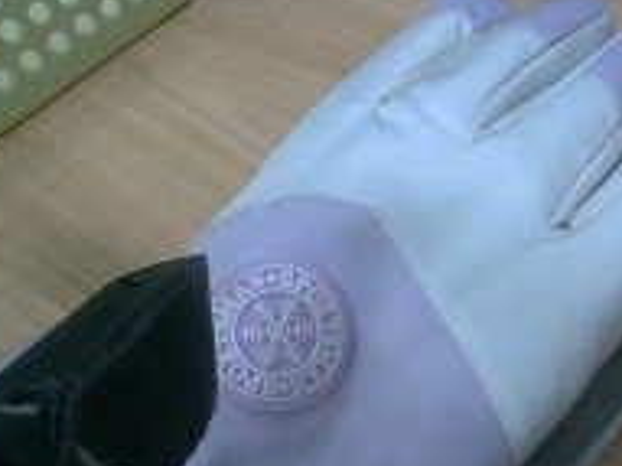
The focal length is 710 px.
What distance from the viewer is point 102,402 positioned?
0.071 meters

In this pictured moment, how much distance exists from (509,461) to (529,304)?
30 millimetres

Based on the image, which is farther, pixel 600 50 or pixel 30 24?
pixel 30 24

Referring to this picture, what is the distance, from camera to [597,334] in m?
0.132

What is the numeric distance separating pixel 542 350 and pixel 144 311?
0.080 meters

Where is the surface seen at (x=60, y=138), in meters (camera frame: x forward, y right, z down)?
(0.335, -0.107, -0.041)

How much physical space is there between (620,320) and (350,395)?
5.7 cm

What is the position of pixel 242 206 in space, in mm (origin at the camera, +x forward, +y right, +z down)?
(169, -15, -6)

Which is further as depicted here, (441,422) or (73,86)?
(73,86)

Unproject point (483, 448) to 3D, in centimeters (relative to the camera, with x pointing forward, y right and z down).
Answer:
(12.5, 3.2, 3.9)

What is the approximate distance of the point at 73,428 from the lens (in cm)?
6.6

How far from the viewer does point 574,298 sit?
0.438 ft

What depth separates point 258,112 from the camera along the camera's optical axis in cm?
31.1

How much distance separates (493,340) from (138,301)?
0.075 m

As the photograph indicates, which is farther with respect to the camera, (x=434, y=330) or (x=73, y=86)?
(x=73, y=86)

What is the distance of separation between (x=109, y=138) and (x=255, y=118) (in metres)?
0.066

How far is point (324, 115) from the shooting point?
182mm

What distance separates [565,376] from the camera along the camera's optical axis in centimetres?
12.9

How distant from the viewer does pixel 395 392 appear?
0.134 m

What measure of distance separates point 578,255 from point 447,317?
0.030 metres

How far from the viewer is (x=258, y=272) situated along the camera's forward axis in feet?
0.477

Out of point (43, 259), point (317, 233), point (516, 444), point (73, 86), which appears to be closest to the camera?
point (516, 444)

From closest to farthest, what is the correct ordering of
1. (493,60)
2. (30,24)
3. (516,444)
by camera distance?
(516,444)
(493,60)
(30,24)
